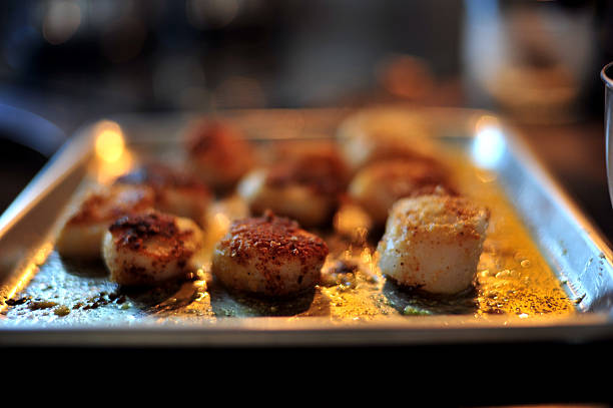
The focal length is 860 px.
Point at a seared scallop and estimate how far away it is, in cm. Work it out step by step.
Pixel: (268, 257)
Edges: (213, 256), (325, 258)
Apparent size = √((325 - 213)² + (258 - 256)²) = 112 px
True size ≈ 4.1 cm
Distance = focal length · true size / apparent size = 860 · 4.1 / 112 = 31.5 cm
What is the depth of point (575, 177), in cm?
46.0
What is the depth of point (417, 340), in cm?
27.3
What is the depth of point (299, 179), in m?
0.38
